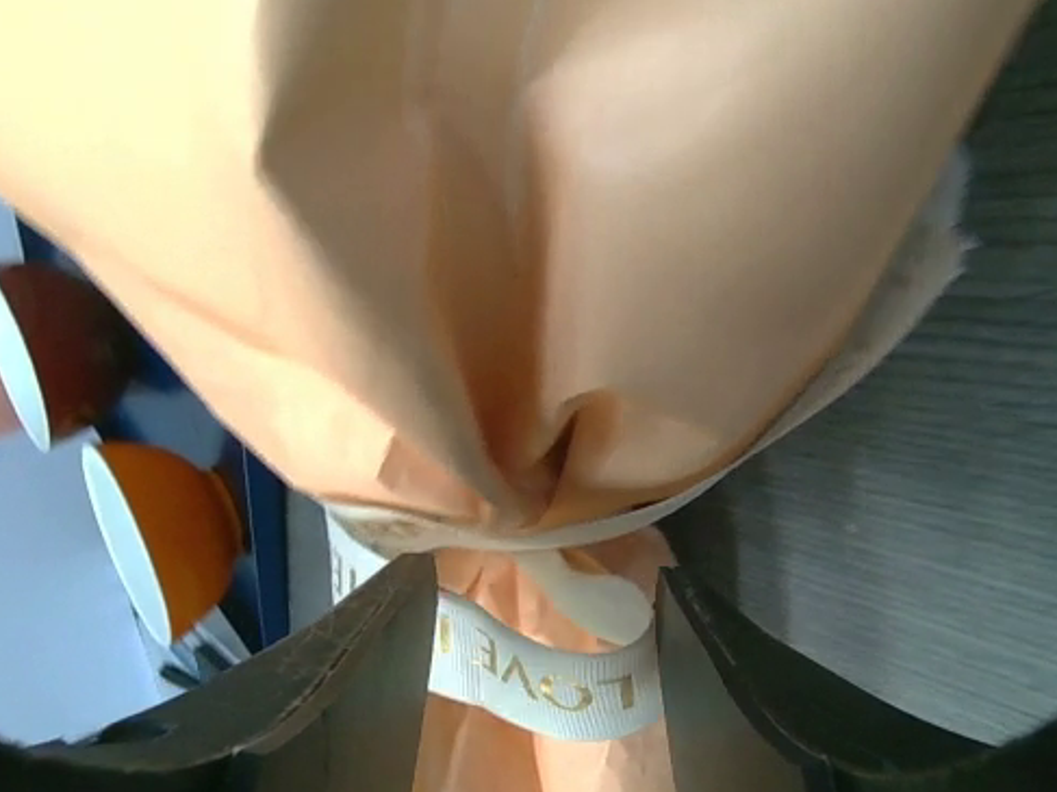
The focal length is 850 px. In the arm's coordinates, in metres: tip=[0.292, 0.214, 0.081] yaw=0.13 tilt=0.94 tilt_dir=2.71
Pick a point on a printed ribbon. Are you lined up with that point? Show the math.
Printed ribbon: pixel (545, 686)
Spot straight below the gripper: (570, 567)
Gap right in the image: about 0.006 m (measured in the arm's xy plane; from this camera angle, the point appears left of the landing spot)
Gap up in the image: about -0.018 m
Image right, in the arm's axes = (cos(yaw), sin(yaw)) = (cos(0.13), sin(0.13)) = (0.992, 0.130)
Image up, in the arm's axes = (-sin(yaw), cos(yaw)) = (-0.130, 0.992)
Move = gap right * image right + gap up * image up = 0.006 * (0.992, 0.130) + (-0.018) * (-0.130, 0.992) = (0.008, -0.017) m
Target = tip + move = (0.292, 0.214) + (0.008, -0.017) = (0.300, 0.197) m
Length of the move = sqrt(0.008^2 + (-0.017)^2) = 0.019 m
Lined up (within 0.02 m)? 0.019 < 0.02, so yes
